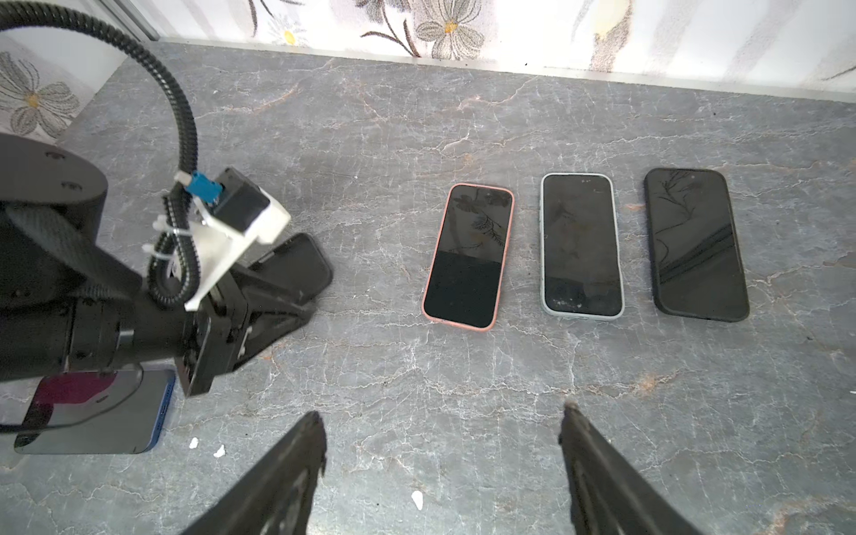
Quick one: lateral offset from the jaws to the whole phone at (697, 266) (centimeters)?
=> It's 24.5 centimeters right.
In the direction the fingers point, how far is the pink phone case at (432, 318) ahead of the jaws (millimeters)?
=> Close to 180 millimeters.
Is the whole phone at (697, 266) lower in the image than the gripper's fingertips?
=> No.
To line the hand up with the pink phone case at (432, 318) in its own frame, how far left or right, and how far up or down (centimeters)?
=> It's 0.3 centimeters left and 9.9 centimeters down.
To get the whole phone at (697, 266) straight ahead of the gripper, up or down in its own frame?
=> Go down.
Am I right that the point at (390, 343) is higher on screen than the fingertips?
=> Yes.
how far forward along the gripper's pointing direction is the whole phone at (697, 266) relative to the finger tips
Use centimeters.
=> That'd be 18.6 centimeters.
